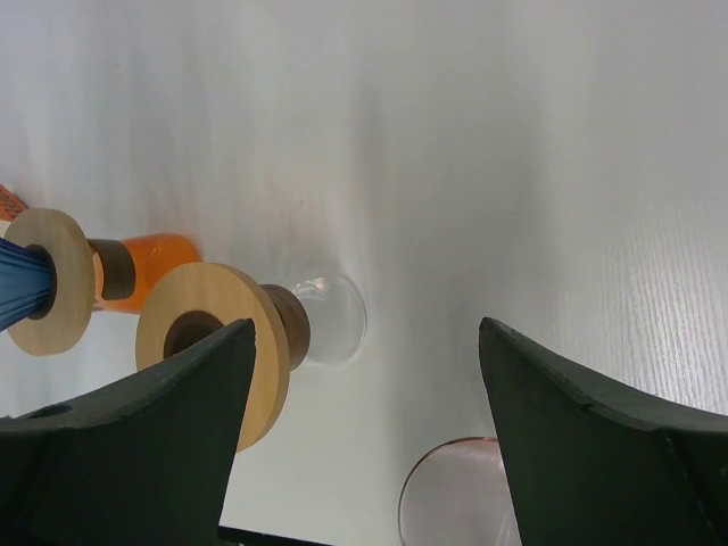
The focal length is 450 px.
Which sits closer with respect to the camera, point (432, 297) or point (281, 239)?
point (432, 297)

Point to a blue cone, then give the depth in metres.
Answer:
(21, 286), 0.316 metres

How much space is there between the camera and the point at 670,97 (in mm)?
287

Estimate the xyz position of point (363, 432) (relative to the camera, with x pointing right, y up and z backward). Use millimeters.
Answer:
(-5, -137, -390)

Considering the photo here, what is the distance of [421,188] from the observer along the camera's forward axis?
1.186 feet

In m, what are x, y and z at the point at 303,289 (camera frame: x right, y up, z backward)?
(-0.061, -0.012, -0.412)

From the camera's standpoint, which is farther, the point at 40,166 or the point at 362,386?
the point at 40,166

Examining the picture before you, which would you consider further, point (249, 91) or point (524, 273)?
point (249, 91)

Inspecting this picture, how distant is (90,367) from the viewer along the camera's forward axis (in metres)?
0.55

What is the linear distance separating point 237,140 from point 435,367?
0.29m

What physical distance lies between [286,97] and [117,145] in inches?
9.57

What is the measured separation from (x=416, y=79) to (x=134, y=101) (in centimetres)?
34.3

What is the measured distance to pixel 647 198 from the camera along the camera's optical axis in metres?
0.29

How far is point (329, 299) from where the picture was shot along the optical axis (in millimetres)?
401

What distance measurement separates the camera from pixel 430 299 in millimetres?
361

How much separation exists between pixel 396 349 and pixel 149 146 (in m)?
0.36

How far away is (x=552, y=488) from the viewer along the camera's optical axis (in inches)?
3.56

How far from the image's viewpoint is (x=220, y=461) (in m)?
0.11
